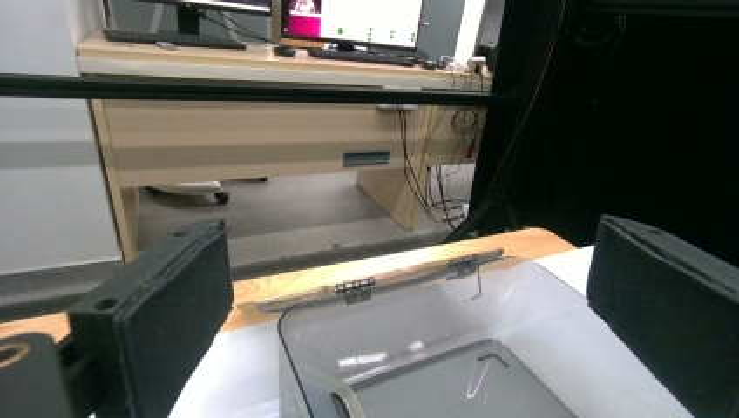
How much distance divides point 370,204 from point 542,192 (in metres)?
0.862

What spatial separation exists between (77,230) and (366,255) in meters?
1.012

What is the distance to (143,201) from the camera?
1782mm

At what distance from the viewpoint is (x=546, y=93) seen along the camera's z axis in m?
1.323

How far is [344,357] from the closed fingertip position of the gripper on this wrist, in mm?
222

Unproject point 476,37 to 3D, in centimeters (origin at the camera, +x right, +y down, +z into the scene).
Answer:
(127.0, -206.5, 452.0)

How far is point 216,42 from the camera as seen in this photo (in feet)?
4.402

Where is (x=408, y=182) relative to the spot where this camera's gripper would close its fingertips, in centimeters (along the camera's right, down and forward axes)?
(16.5, -13.3, 163.4)

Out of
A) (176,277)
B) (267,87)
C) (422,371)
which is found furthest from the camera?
(267,87)

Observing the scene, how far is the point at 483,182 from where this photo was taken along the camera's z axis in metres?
1.547

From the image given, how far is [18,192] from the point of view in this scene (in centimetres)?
106.9

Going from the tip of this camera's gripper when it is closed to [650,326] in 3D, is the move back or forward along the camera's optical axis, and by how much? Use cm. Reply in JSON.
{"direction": "back", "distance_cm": 3.7}

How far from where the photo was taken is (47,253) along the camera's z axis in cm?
118.5

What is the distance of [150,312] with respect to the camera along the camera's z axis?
6.1cm

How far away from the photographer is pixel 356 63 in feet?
4.778

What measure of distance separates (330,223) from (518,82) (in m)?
1.004

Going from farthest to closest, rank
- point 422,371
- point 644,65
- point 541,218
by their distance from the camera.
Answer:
point 541,218 > point 644,65 > point 422,371

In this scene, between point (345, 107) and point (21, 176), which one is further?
point (345, 107)

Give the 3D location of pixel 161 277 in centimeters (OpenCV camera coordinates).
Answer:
(-3.6, 1.2, 6.5)

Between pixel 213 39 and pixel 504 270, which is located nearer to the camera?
pixel 504 270

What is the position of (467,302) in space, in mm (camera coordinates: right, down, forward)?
(88, 84, 343)

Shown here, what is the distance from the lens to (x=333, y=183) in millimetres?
2238

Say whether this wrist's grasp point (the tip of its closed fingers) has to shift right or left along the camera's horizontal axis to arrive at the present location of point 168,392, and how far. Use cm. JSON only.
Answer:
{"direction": "left", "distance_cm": 4.5}

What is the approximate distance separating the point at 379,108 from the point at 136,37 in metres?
0.843

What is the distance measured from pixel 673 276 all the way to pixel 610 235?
17mm

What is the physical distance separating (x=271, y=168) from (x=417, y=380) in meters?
1.204

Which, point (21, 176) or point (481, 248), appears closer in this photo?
point (481, 248)
